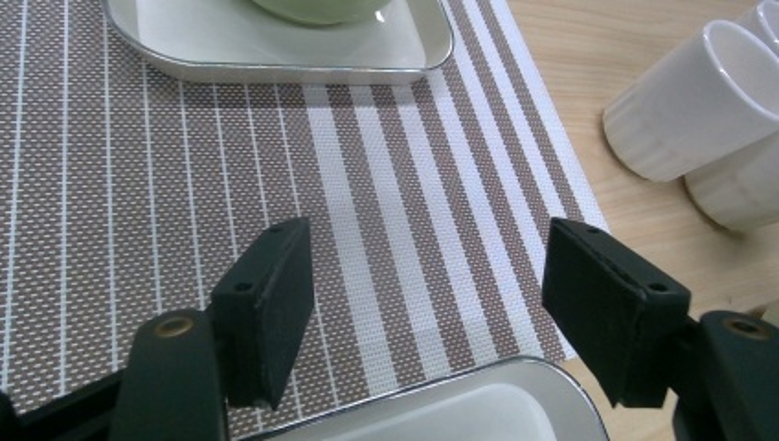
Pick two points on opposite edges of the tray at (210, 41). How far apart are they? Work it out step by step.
Real size ≈ 14.2 cm
Edges: (127, 42), (452, 42)
Size in the image = 452 - 127 = 325 px
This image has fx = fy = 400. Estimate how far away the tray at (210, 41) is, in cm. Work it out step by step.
Distance = focal length * real size / size in the image = 400 * 14.2 / 325 = 17.5 cm
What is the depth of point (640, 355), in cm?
7.1
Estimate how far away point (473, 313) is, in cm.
16.9
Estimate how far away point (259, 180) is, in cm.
15.9
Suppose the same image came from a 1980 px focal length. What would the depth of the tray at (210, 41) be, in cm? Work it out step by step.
Distance = focal length * real size / size in the image = 1980 * 14.2 / 325 = 86.5 cm
